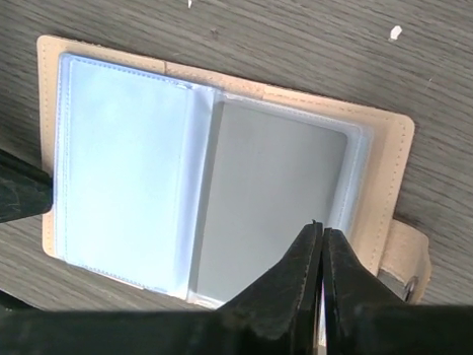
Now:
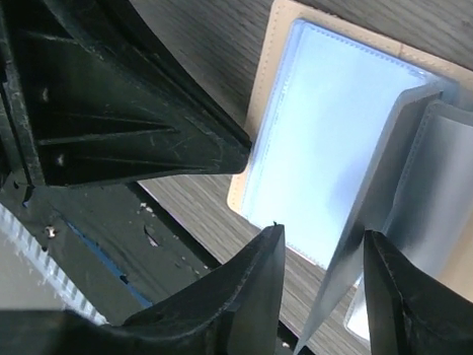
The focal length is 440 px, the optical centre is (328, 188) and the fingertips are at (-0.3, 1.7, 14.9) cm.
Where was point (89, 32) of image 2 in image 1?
out of view
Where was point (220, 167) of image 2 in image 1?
[21, 211]
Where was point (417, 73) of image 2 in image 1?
[186, 87]
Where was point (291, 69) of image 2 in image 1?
[69, 102]
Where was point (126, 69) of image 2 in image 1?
out of view
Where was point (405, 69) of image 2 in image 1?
[174, 85]
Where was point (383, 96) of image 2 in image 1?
[164, 114]
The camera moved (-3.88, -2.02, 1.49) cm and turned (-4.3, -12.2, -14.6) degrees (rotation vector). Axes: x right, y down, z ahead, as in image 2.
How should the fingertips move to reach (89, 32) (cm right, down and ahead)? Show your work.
In image 1: out of view, so can't triangulate
Estimated depth ≈ 13.0 cm
Right of the camera = (x − centre x) × depth / focal length = (89 − 328) × 13.0 / 440 = -7.1 cm
Down from the camera = (y − centre y) × depth / focal length = (32 − 188) × 13.0 / 440 = -4.6 cm
Offset = (right, down, depth) − fingertips = (-7.1, -4.6, 13.0) − (-0.3, 1.7, 14.9) = (-6.8, -6.3, -1.9) cm
Would the fingertips close on that exact spot? no
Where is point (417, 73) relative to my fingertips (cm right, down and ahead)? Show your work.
In image 1: (186, 87)
Lens distortion: small
Corrected for the turn = (186, 87) rotated by (4.3, 12.2, 14.6) degrees = (314, 36)
Parallax in x = 314 − 417 = -103 px
Pixels from centre = 314 − 328 = -14 px
Depth = (focal length × move right − pixels from centre × move ahead) / parallax = (440 × (-3.88) − (-14) × 1.49) / (-103) = (-1707.2 − (-20.86)) / (-103) = -1686.34 / (-103) = 16.4 cm
Right of the camera = (x − centre x) × depth / focal length = (417 − 328) × 16.4 / 440 = 3.3 cm
Down from the camera = (y − centre y) × depth / focal length = (73 − 188) × 16.4 / 440 = -4.3 cm
Offset = (right, down, depth) − fingertips = (3.3, -4.3, 16.4) − (-0.3, 1.7, 14.9) = (3.6, -6.0, 1.5) cm
Would the fingertips close on that exact spot? no
